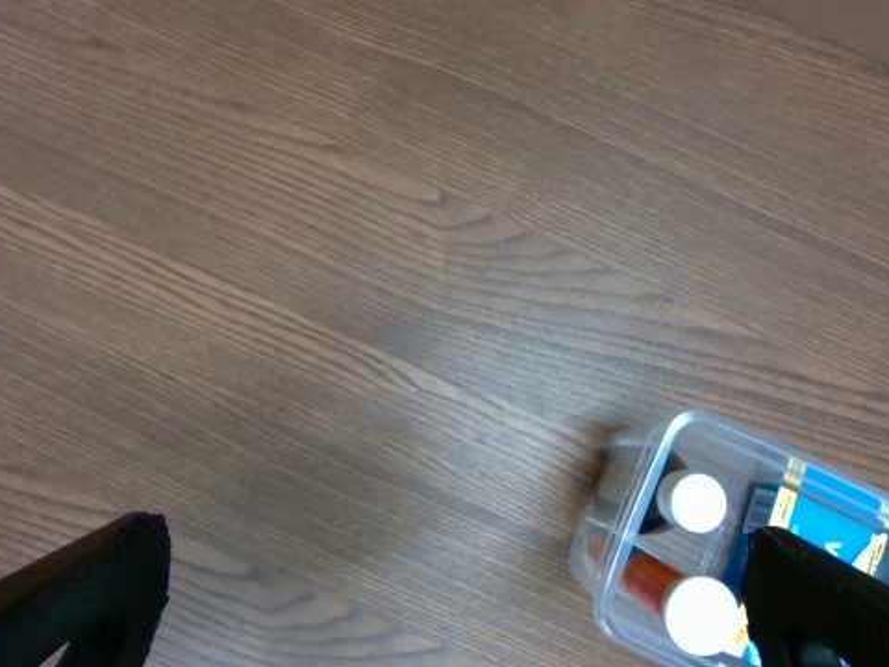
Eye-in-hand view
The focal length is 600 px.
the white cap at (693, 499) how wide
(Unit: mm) 34 millimetres.
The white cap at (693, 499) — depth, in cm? 30.6 centimetres.
